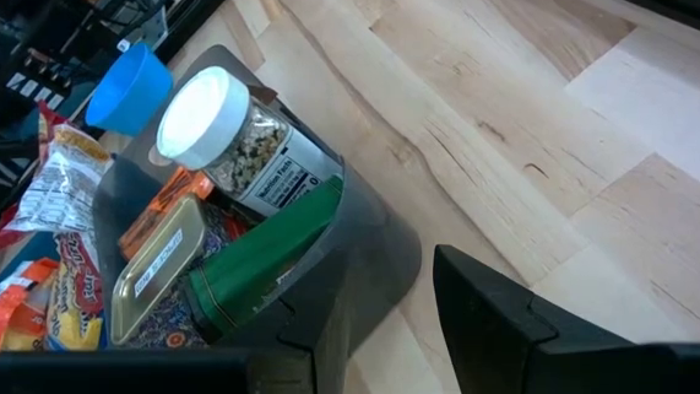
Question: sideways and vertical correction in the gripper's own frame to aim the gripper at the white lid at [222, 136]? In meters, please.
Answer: 0.067 meters to the left and 0.024 meters up

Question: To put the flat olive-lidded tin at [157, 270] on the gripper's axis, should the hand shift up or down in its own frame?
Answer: down

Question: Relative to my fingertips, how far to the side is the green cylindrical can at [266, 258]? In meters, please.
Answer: 0.048 meters to the left

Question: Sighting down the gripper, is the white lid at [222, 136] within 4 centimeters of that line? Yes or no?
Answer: no

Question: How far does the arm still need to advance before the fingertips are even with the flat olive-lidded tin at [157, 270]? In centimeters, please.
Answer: 6.2 centimeters

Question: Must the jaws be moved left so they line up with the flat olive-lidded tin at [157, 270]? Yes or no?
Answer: yes

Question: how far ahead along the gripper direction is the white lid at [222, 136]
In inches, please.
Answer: 2.5 inches

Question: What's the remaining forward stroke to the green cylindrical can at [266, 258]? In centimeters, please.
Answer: 4.1 centimeters

